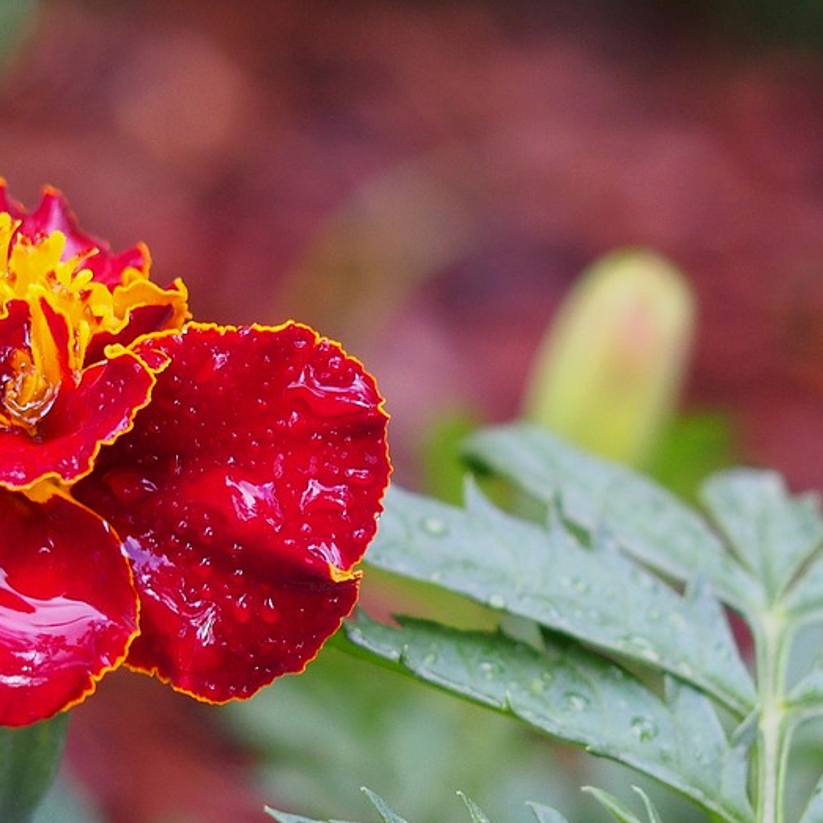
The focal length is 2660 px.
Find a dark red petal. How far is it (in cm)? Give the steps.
Pixel: (243, 502)
Opposite edges: (211, 696), (271, 329)
Apparent span = sqrt((271 - 211)^2 + (696 - 329)^2) = 372 px
Real span ≈ 2.1 cm
Distance = focal length * real span / apparent span = 2660 * 2.1 / 372 = 15.0 cm
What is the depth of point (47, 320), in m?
0.15
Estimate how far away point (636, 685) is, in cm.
16.2
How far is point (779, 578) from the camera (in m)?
0.18
